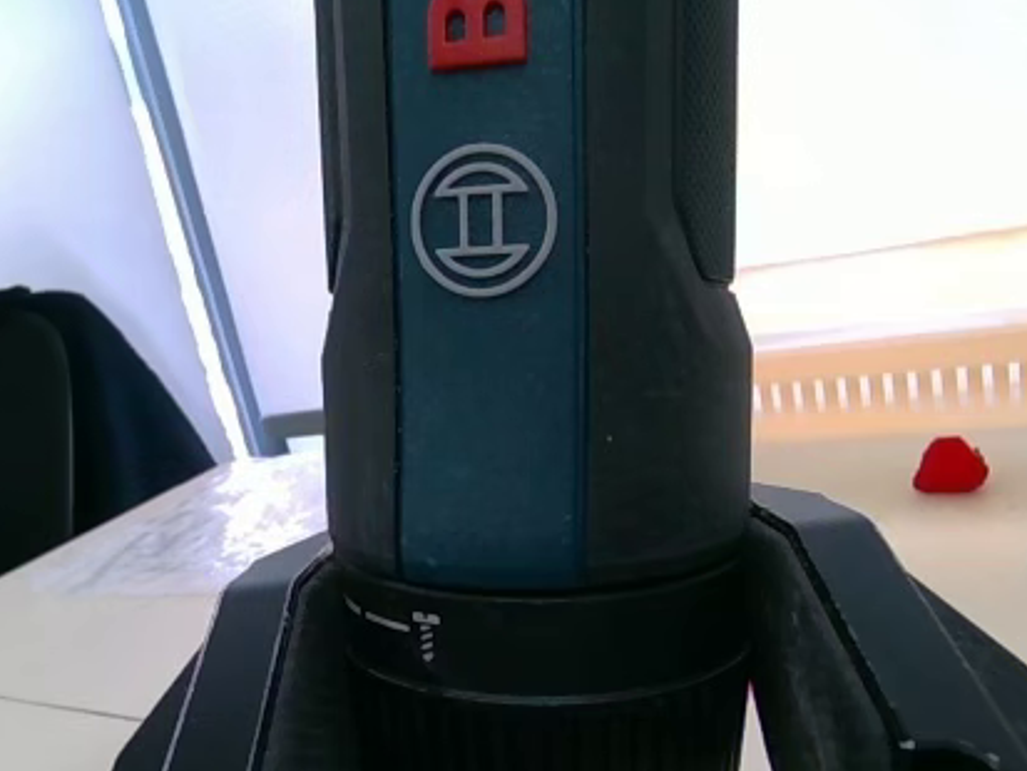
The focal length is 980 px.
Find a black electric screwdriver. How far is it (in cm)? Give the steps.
Position in the image: (538, 366)
Opposite edges: (330, 427), (750, 419)
Apparent size = √((750 − 330)² + (427 − 419)²) = 420 px
Actual size ≈ 3.5 cm
Distance from the camera = focal length × actual size ÷ apparent size = 980 × 3.5 ÷ 420 = 8.2 cm
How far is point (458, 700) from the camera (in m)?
0.080
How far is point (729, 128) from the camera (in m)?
0.077
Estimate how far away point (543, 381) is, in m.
0.075
